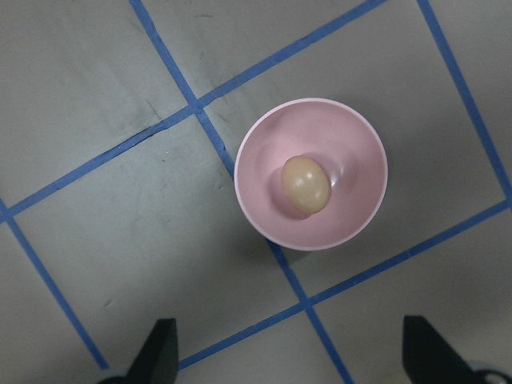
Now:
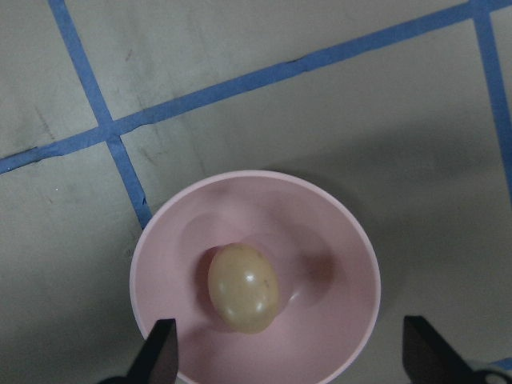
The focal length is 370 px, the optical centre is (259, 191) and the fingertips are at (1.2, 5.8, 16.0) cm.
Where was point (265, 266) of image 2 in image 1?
[317, 168]
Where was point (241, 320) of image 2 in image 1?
[308, 204]
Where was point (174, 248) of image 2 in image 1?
[253, 171]
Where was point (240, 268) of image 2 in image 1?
[303, 169]
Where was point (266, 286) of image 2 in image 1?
[320, 180]
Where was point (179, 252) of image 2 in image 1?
[256, 174]
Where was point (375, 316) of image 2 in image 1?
[385, 186]
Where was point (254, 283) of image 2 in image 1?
[313, 179]
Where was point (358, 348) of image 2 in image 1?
[376, 207]
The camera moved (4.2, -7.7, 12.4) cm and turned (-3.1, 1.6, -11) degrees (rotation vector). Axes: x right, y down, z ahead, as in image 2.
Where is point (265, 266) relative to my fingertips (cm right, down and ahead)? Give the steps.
Same point in image 1: (317, 168)
Lens distortion: small
With the camera's turn undone = (317, 168) rotated by (3.1, -1.6, 11) degrees = (312, 159)
Parallax in y = 159 − 266 = -107 px
Pixels from centre = 159 − 191 = -32 px
Depth = (focal length × move down − pixels from centre × move ahead) ÷ parallax = (370 × (-7.7) − (-32) × 12.4) ÷ (-107) = (-2849 − (-396.8)) ÷ (-107) = -2452.2 ÷ (-107) = 22.9 cm
Right of the camera = (x − centre x) × depth ÷ focal length = (265 − 259) × 22.9 ÷ 370 = 0.4 cm
Down from the camera = (y − centre y) × depth ÷ focal length = (266 − 191) × 22.9 ÷ 370 = 4.6 cm
From the fingertips = (right, down, depth) − fingertips = (0.4, 4.6, 22.9) − (1.2, 5.8, 16.0) = (-0.8, -1.2, 6.9) cm
Is that point where the fingertips would close? no
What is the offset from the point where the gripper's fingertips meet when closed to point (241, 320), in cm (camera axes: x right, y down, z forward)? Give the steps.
Same point in image 1: (308, 204)
Lens distortion: small
With the camera's turn undone = (308, 204) rotated by (3.1, -1.6, 11) degrees = (296, 192)
Parallax in y = 192 − 320 = -128 px
Pixels from centre = 192 − 191 = 1 px
Depth = (focal length × move down − pixels from centre × move ahead) ÷ parallax = (370 × (-7.7) − 1 × 12.4) ÷ (-128) = (-2849 − 12.4) ÷ (-128) = -2861.4 ÷ (-128) = 22.4 cm
Right of the camera = (x − centre x) × depth ÷ focal length = (241 − 259) × 22.4 ÷ 370 = -1.1 cm
Down from the camera = (y − centre y) × depth ÷ focal length = (320 − 191) × 22.4 ÷ 370 = 7.8 cm
From the fingertips = (right, down, depth) − fingertips = (-1.1, 7.8, 22.4) − (1.2, 5.8, 16.0) = (-2.3, 2.0, 6.4) cm
Is that point where the fingertips would close? no
